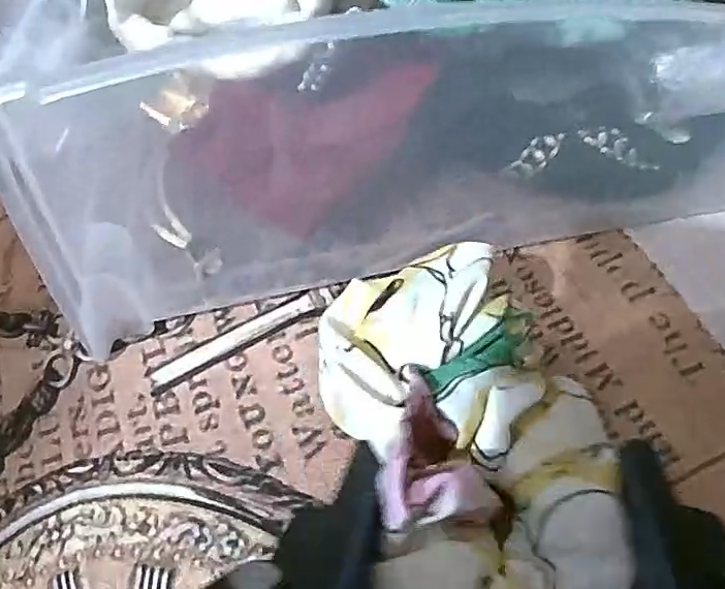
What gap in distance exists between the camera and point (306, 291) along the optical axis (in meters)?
0.165

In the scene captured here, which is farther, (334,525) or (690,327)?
(690,327)

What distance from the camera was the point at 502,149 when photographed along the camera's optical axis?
139 millimetres

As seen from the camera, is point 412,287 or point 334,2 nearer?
point 412,287

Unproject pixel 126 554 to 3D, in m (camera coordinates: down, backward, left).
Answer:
(0.054, -0.122, 0.053)

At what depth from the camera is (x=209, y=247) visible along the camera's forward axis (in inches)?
5.57

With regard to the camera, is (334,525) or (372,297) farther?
(372,297)

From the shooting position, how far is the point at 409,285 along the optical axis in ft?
0.411

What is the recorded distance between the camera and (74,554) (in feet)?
0.400

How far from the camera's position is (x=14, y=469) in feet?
0.448

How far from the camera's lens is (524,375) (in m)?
0.116

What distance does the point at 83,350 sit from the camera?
0.517 feet

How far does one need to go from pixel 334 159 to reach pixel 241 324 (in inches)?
2.06

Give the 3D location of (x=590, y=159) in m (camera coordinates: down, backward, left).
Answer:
(-0.034, -0.149, -0.056)

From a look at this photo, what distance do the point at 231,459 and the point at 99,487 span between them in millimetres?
33

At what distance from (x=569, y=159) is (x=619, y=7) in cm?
4.3

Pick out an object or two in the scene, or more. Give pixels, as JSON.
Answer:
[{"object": "clear plastic bin", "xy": [342, 219]}]

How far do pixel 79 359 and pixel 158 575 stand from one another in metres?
0.063
